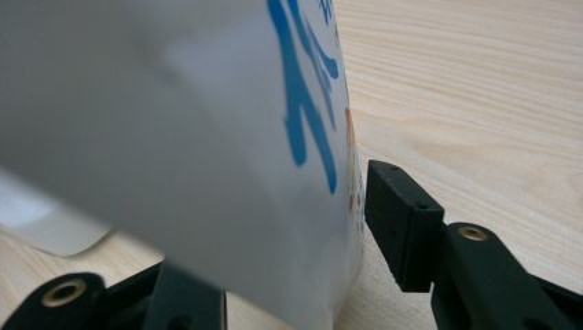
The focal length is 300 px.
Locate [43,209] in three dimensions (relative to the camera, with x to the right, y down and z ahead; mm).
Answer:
(-108, 19, 129)

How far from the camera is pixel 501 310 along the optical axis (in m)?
0.049

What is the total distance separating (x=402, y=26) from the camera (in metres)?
0.244

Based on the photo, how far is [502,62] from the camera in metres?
0.205

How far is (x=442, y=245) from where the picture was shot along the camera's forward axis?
71 mm

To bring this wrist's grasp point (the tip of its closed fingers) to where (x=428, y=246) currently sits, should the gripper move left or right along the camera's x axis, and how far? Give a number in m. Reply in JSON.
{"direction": "right", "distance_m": 0.025}

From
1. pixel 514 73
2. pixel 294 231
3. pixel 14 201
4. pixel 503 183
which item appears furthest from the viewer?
pixel 514 73

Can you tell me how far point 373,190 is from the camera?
0.313 ft

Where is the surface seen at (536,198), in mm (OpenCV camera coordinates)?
(121, 16, 146)

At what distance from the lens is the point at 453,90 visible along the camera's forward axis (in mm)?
195

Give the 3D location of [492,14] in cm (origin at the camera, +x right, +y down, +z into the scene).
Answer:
(16.4, -12.2, 23.9)

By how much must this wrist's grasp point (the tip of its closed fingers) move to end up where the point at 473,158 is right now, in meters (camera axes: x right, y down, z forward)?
(0.092, -0.012, 0.050)

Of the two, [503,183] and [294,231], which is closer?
[294,231]

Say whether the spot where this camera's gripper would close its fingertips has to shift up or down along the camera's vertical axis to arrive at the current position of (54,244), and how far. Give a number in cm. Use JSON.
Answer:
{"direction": "down", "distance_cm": 3.0}

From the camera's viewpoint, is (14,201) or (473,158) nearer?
(14,201)

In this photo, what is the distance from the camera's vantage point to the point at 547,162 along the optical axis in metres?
0.156

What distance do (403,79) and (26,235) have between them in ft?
0.755

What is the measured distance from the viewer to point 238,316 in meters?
0.130

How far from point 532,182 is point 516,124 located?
4.0 centimetres

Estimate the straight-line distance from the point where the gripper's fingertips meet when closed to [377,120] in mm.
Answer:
95

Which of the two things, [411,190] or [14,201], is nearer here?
[411,190]

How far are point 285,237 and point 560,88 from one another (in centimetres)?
22.0

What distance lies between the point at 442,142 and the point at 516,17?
15.1cm

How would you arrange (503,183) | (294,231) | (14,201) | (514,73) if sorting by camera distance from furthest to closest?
1. (514,73)
2. (503,183)
3. (14,201)
4. (294,231)

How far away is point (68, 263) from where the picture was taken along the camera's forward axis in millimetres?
154

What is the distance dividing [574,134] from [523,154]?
0.033 m

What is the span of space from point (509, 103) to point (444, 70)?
4.6cm
